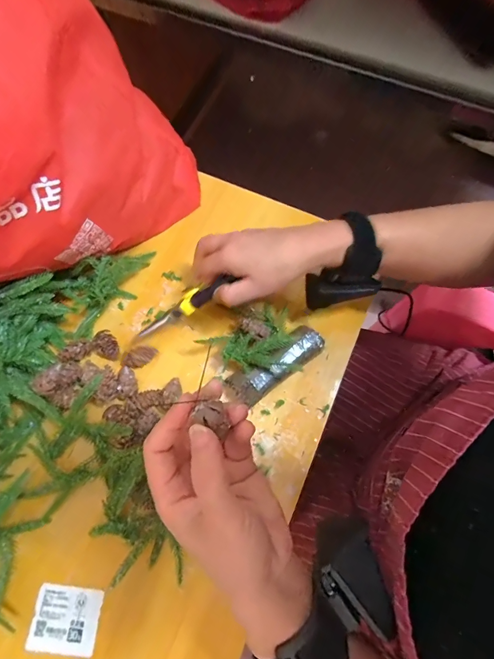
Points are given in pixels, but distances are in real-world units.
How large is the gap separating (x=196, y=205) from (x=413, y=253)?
27.8 cm

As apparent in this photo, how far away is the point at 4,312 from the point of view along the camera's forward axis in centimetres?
35.0

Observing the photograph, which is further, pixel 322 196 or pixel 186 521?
pixel 322 196

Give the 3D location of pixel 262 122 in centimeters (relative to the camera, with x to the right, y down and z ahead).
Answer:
(3.0, -39.2, 66.2)

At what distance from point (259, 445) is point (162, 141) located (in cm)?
35.1

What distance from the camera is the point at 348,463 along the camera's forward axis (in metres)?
0.435

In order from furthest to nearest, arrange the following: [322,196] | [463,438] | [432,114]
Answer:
[322,196] > [432,114] > [463,438]

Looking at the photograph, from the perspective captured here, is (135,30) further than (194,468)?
Yes

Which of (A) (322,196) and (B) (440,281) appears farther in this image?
(A) (322,196)

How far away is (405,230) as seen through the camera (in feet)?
1.069

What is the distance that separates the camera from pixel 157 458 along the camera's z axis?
216mm

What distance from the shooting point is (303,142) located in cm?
67.7

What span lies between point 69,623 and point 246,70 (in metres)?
0.750

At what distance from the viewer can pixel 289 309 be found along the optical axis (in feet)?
1.369

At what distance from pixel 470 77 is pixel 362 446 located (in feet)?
1.654

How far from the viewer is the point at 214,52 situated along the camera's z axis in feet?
1.877

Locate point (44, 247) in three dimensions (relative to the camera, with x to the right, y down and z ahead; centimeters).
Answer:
(-18.1, -7.3, 31.8)

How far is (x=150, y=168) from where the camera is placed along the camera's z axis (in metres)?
0.383

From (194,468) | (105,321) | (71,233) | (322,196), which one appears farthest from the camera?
(322,196)

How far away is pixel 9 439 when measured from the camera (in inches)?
14.68

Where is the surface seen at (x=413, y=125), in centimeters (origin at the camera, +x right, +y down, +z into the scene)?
(25.9, -31.5, 53.9)

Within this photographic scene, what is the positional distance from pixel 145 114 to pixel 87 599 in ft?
1.574

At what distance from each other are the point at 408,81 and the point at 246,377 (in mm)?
487
